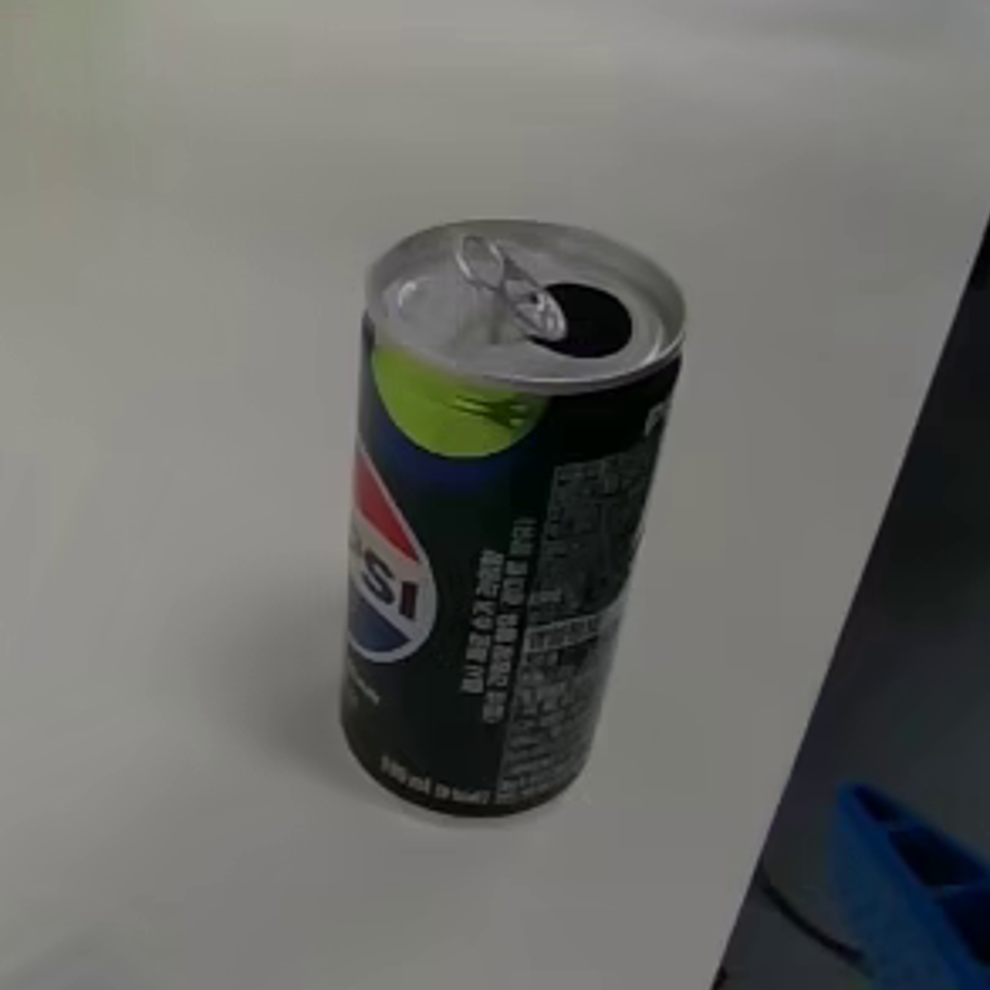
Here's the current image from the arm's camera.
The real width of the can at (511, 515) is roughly 4.9 cm.
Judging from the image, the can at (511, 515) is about 11.2 cm long.
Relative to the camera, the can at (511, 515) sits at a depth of 21.1 cm.
